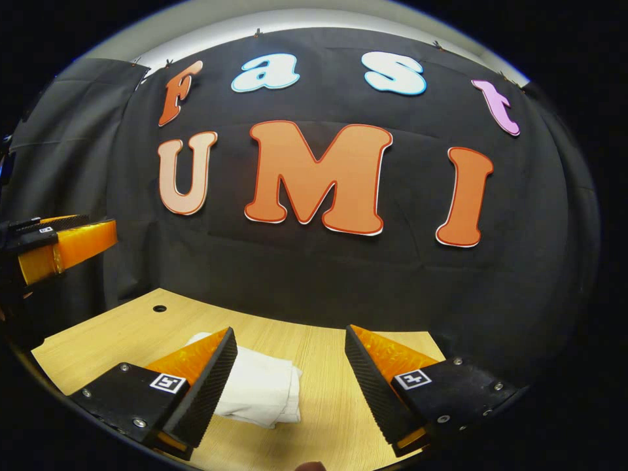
Depth to the wooden table at (127, 330), please.
1: 0.347 m
2: 0.236 m
Answer: 1
the camera and pixel (324, 282) less than 0.77 m apart?
1: Yes
2: No
Answer: 1
How far is pixel (106, 258) from me, looking through this camera?
1: 0.153 m
2: 0.299 m
3: 0.582 m
Answer: 3
How far is pixel (291, 137) from where the picture was taken?
1: 0.240 m
2: 0.829 m
3: 0.446 m
4: 1.543 m
Answer: 3
From this vantage point, how far off is pixel (117, 269)?
1: 0.379 m
2: 0.239 m
3: 0.600 m
4: 0.949 m
Answer: 3
So how far away from us is pixel (125, 228) in this picture?
1: 0.429 m
2: 0.214 m
3: 0.303 m
4: 0.607 m
Answer: 4
Find the distance between pixel (396, 145) and the camera.
1: 0.419 m
2: 0.201 m
Answer: 1
Guess how far pixel (220, 229) is from the lens.
1: 0.275 m
2: 0.537 m
Answer: 2
